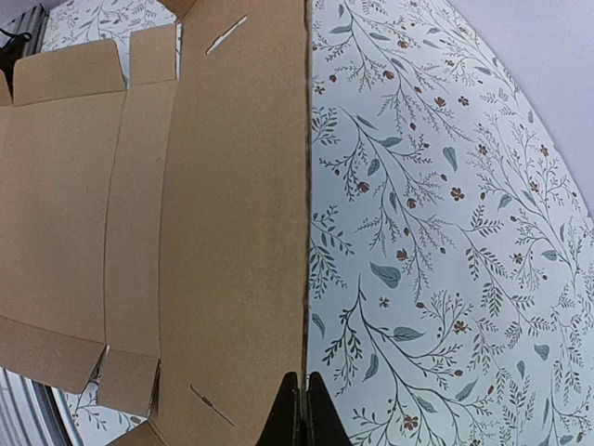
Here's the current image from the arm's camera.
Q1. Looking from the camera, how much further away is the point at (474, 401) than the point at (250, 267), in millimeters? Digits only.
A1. 120

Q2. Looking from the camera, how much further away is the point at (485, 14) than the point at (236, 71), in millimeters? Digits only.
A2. 224

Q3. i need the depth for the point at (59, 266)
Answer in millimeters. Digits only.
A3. 243

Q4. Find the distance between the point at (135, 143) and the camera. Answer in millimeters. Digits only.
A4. 260

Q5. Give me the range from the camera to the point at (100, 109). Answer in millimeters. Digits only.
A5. 255

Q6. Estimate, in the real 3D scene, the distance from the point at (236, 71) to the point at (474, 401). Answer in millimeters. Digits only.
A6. 358

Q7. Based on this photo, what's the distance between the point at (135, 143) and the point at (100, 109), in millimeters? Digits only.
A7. 58

